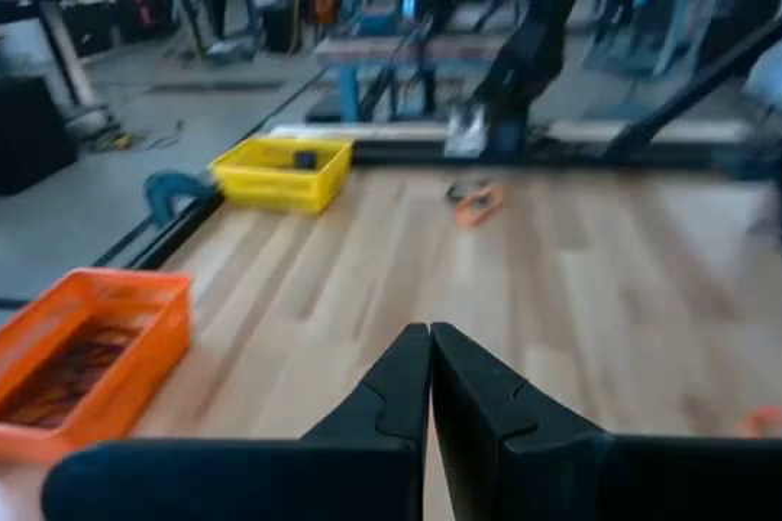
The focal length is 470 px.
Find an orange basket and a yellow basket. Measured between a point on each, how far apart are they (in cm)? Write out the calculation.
Orange basket: pixel (47, 392), depth: about 34.2 cm
Yellow basket: pixel (262, 183), depth: about 55.8 cm
Gap in the image plane: about 21.7 cm
Depth gap = 55.8 - 34.2 = 21.6 cm
Distance = sqrt(gap in the image plane^2 + depth gap^2) = sqrt(21.7^2 + 21.6^2) = 30.6 cm
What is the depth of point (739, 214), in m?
0.51
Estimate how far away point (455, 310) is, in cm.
40.4
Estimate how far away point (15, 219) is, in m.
2.60
